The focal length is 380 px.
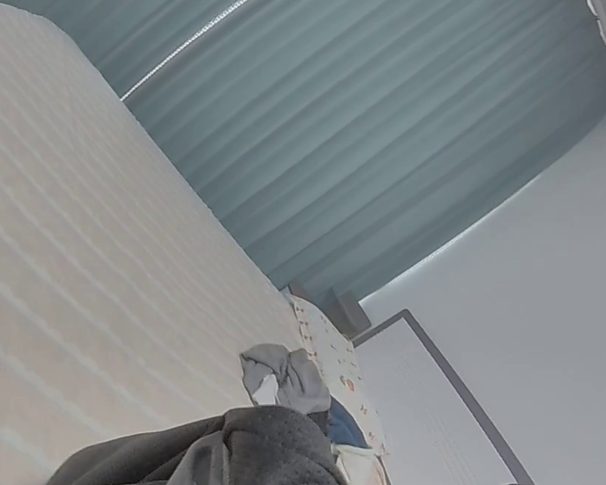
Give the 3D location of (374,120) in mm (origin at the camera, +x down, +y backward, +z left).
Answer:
(-607, -1881, -363)

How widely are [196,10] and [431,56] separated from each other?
1.156 m

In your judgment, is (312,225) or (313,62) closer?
(313,62)

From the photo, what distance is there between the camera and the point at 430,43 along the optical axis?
1.782 meters

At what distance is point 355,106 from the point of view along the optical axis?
183.7 cm

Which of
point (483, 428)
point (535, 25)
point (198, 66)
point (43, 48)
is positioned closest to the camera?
point (43, 48)

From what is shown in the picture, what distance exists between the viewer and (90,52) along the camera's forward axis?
1.481 m

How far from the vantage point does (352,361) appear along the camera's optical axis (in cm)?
173.1

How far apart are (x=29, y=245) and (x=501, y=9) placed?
2326mm

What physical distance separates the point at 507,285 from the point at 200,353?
5.084 feet

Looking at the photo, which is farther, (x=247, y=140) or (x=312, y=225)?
(x=312, y=225)

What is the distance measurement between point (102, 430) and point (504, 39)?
236.7 cm

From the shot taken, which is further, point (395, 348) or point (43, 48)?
point (395, 348)

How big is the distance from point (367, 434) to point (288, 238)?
105.9cm

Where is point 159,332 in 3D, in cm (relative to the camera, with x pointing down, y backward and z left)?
(15.7, -62.2, 24.5)

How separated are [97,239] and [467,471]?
1.331 m

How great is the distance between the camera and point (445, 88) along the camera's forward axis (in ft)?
6.188

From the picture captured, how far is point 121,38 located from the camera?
1490mm

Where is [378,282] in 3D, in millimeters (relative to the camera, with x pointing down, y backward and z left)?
(230, -2259, -445)

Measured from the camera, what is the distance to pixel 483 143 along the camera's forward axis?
2041 mm

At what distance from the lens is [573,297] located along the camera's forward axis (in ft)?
4.787

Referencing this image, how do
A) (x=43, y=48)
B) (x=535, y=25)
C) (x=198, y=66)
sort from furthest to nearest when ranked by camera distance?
(x=535, y=25) > (x=198, y=66) > (x=43, y=48)

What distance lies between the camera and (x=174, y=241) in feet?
3.196
